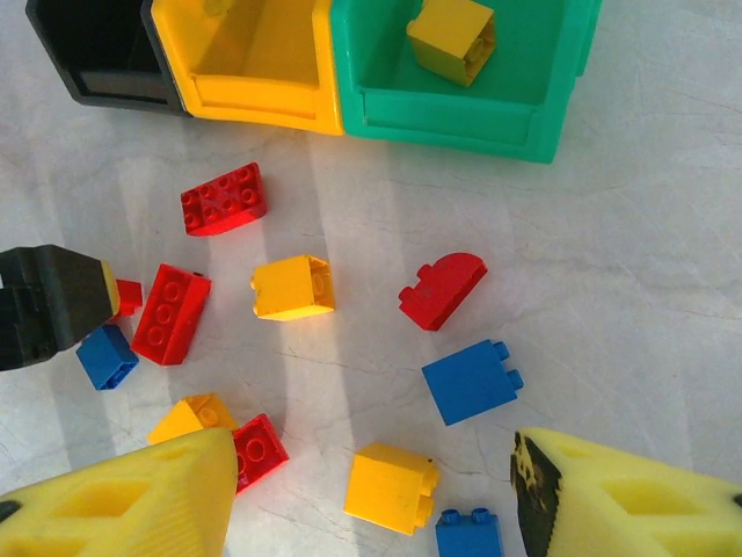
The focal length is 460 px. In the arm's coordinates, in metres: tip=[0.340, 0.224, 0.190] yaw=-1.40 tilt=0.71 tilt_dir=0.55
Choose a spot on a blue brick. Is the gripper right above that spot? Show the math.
Blue brick: pixel (470, 383)
Going straight down, the gripper lands at: (459, 401)
Error right in the image ≈ 0.006 m
Error up in the image ≈ 0.009 m
Image right, in the arm's axes = (cos(yaw), sin(yaw)) = (cos(-1.40), sin(-1.40)) = (0.170, -0.985)
Image up, in the arm's axes = (-sin(yaw), cos(yaw)) = (0.985, 0.170)
Move = error right · image right + error up · image up = 0.006 · (0.170, -0.985) + 0.009 · (0.985, 0.170) = (0.010, -0.004) m
Goal = tip + move = (0.340, 0.224) + (0.010, -0.004) = (0.350, 0.220) m
Distance to move = √(0.010² + (-0.004)²) = 0.011 m
Lined up (within 0.02 m)? 0.011 < 0.02, so yes
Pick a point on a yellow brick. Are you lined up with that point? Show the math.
Yellow brick: pixel (292, 287)
Going straight down, the gripper lands at: (459, 401)
Error right in the image ≈ -0.093 m
Error up in the image ≈ 0.065 m
Image right, in the arm's axes = (cos(yaw), sin(yaw)) = (cos(-1.40), sin(-1.40)) = (0.170, -0.985)
Image up, in the arm's axes = (-sin(yaw), cos(yaw)) = (0.985, 0.170)
Move = error right · image right + error up · image up = -0.093 · (0.170, -0.985) + 0.065 · (0.985, 0.170) = (0.048, 0.103) m
Goal = tip + move = (0.340, 0.224) + (0.048, 0.103) = (0.388, 0.327) m
Distance to move = √(0.048² + 0.103²) = 0.114 m
Lined up (within 0.02 m)? 0.114 ≥ 0.02, so no
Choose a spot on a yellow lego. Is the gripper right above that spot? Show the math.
Yellow lego: pixel (392, 482)
Going straight down, the gripper lands at: (459, 401)
Error right in the image ≈ -0.036 m
Error up in the image ≈ -0.040 m
Image right, in the arm's axes = (cos(yaw), sin(yaw)) = (cos(-1.40), sin(-1.40)) = (0.170, -0.985)
Image up, in the arm's axes = (-sin(yaw), cos(yaw)) = (0.985, 0.170)
Move = error right · image right + error up · image up = -0.036 · (0.170, -0.985) + (-0.040) · (0.985, 0.170) = (-0.046, 0.029) m
Goal = tip + move = (0.340, 0.224) + (-0.046, 0.029) = (0.294, 0.253) m
Distance to move = √((-0.046)² + 0.029²) = 0.054 m
Lined up (within 0.02 m)? 0.054 ≥ 0.02, so no
